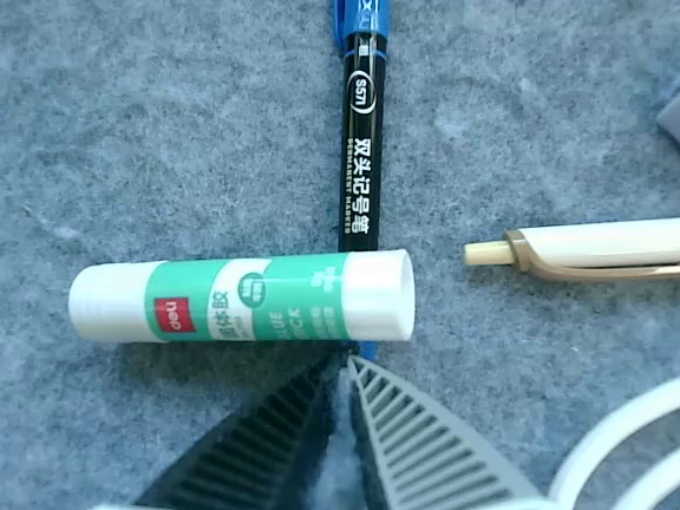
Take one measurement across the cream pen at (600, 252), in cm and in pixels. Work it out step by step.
Actual size ≈ 1.3 cm
Opposite edges: (598, 223), (602, 279)
Apparent size = √((602 - 598)² + (279 - 223)²) = 56 px
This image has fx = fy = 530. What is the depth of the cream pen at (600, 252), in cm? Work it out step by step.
Distance = focal length · actual size / apparent size = 530 · 1.3 / 56 = 12.3 cm
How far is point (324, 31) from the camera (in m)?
0.147
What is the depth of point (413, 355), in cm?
13.7
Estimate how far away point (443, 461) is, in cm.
9.1
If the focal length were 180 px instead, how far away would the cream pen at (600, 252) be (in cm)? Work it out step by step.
Distance = focal length · actual size / apparent size = 180 · 1.3 / 56 = 4.2 cm
